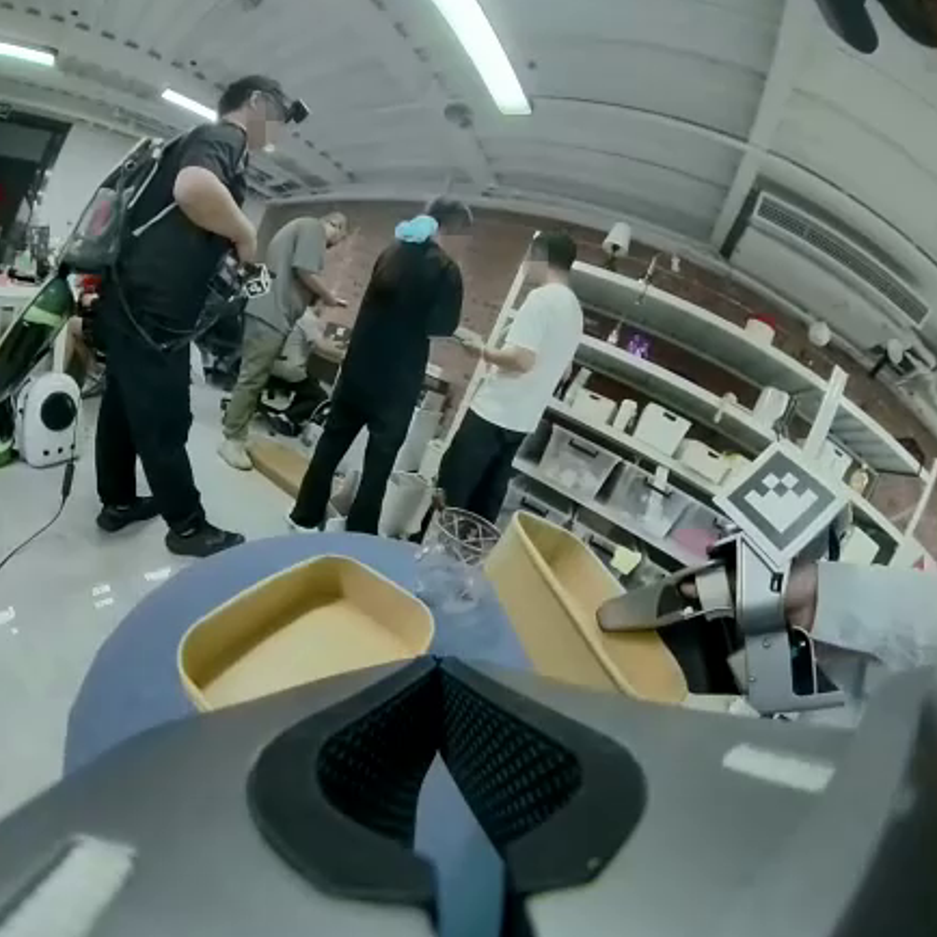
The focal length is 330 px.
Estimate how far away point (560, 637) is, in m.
0.178
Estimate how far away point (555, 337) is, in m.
1.234
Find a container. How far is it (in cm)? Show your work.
Location: (575, 463)
Edges: (547, 450), (605, 479)
Span in pixels = √((605 − 547)² + (479 − 450)²) = 65 px
Actual span ≈ 37.2 cm
Distance from the camera = focal length × actual span ÷ span in pixels = 330 × 37.2 ÷ 65 = 188.9 cm
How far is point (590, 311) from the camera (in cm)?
200.2
